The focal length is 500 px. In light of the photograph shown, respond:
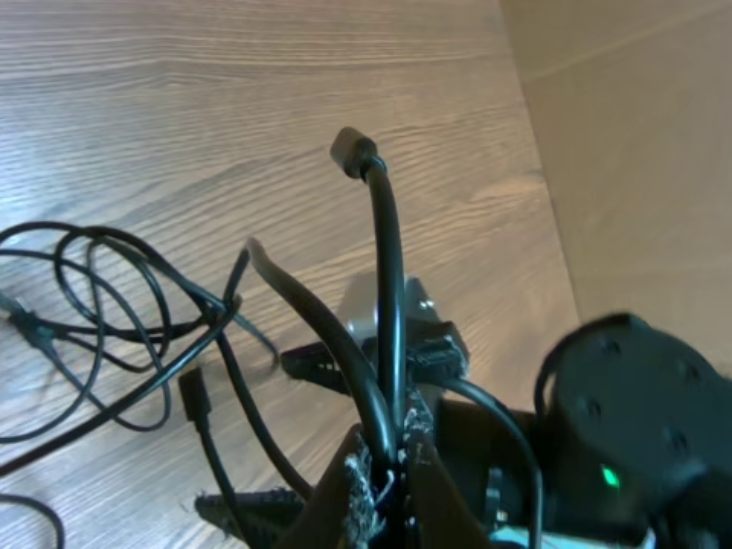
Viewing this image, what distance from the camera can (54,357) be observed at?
0.378 m

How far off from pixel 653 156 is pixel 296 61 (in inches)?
23.18

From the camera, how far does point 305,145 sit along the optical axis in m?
0.550

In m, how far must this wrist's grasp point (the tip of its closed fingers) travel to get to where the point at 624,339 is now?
0.124

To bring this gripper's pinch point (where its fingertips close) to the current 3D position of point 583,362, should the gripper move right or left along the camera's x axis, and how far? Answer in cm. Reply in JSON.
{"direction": "right", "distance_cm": 7.5}

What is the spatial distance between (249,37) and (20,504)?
44.9 centimetres

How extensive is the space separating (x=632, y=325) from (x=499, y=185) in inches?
25.80

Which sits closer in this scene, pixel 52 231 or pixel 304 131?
pixel 52 231

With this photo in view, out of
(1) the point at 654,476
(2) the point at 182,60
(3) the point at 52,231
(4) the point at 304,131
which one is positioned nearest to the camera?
(1) the point at 654,476

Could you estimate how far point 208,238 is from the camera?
46.6 centimetres

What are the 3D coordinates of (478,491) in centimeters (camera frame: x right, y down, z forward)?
(5.1, 9.9, 22.3)

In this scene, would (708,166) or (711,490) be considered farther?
(708,166)

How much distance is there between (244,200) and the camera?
0.494 meters

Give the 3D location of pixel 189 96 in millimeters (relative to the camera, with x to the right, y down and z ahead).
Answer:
(-162, -164, 467)

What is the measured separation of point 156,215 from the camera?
1.435ft

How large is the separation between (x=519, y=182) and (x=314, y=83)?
0.436 meters

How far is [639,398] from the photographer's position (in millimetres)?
167

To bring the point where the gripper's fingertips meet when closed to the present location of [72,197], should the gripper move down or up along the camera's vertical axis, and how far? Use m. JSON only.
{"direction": "up", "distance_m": 0.094}

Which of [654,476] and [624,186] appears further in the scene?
[624,186]

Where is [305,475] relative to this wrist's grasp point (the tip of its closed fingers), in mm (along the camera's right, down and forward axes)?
(-67, 175, 423)

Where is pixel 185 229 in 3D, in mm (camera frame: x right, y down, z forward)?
(-161, -40, 453)

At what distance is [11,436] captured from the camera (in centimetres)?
35.9

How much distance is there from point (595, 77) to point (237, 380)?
0.734 m

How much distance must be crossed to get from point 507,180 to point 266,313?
507 millimetres

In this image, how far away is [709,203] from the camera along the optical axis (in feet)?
2.425

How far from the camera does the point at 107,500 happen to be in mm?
394

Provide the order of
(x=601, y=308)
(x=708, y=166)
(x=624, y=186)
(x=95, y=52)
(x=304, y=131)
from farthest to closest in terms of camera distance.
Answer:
(x=601, y=308) > (x=624, y=186) > (x=708, y=166) > (x=304, y=131) > (x=95, y=52)
